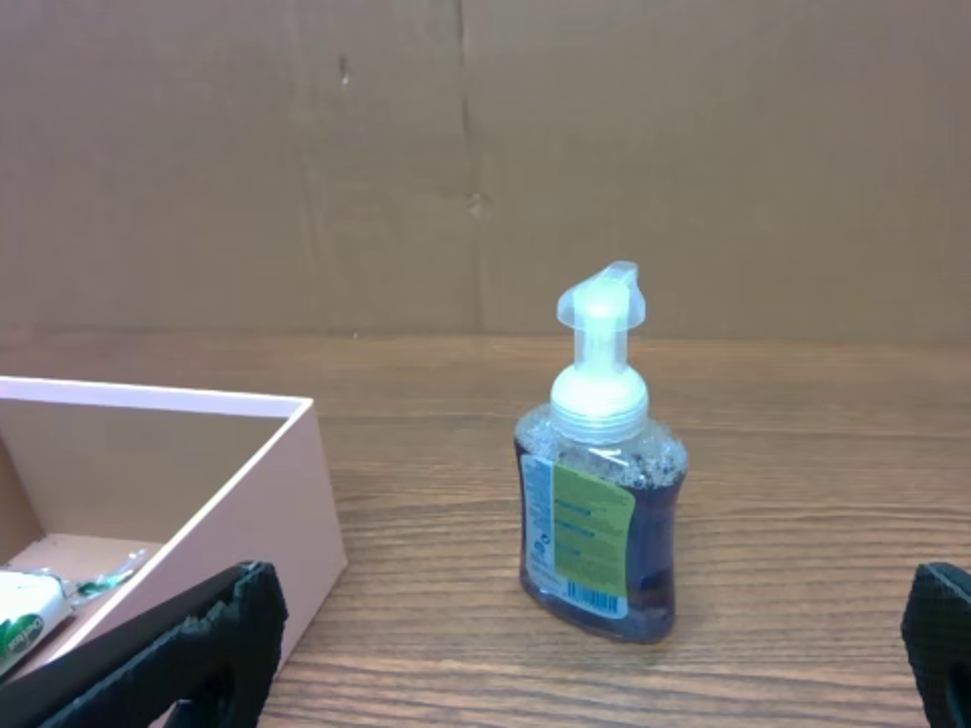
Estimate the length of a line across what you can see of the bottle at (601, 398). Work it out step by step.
Physical size ≈ 17.1 cm
Endpoints: (601, 271), (601, 633)
Size in pixels = 633 - 271 = 362 px
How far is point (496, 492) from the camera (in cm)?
41.6
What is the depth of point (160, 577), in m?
0.21
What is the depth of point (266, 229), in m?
0.60
